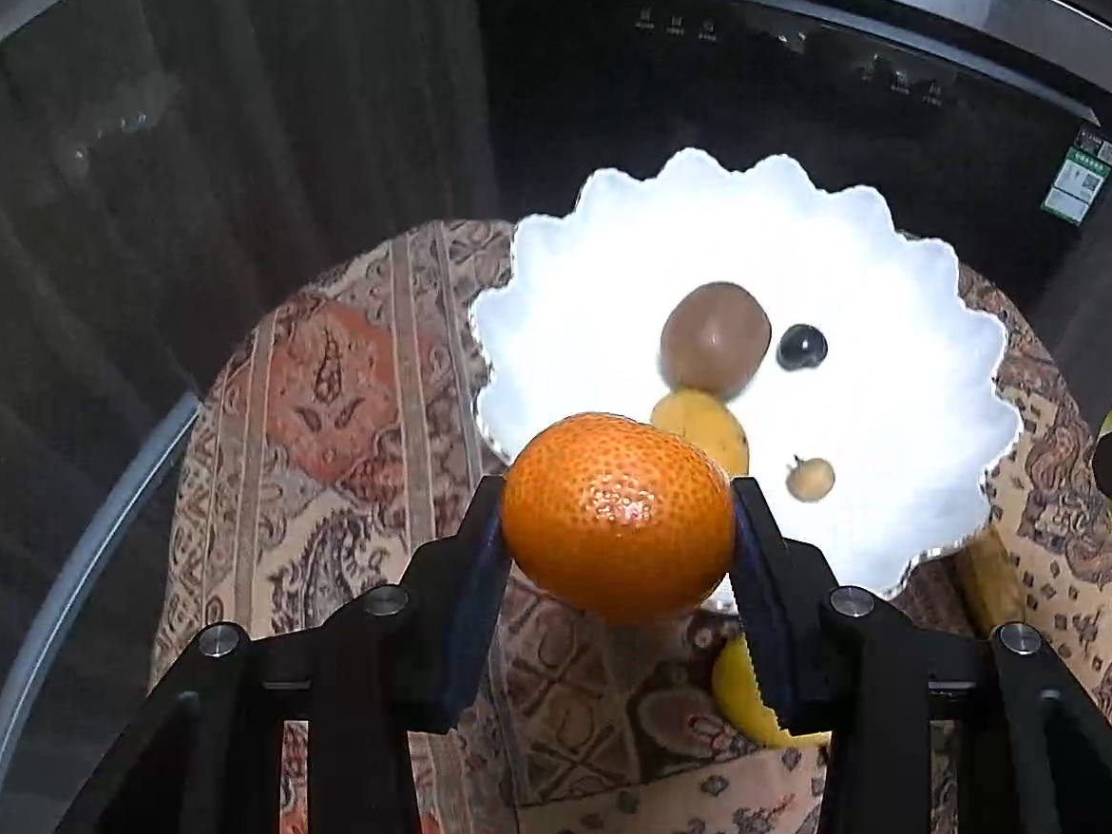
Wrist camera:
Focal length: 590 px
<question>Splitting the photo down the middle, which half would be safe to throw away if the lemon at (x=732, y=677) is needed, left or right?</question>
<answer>left</answer>
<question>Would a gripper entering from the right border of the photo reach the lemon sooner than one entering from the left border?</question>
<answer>yes</answer>
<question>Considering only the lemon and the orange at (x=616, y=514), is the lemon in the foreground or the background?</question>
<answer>the background</answer>
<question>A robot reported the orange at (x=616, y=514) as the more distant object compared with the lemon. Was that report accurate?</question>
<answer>no</answer>
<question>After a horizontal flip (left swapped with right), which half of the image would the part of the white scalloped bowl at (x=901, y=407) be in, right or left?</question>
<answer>left</answer>
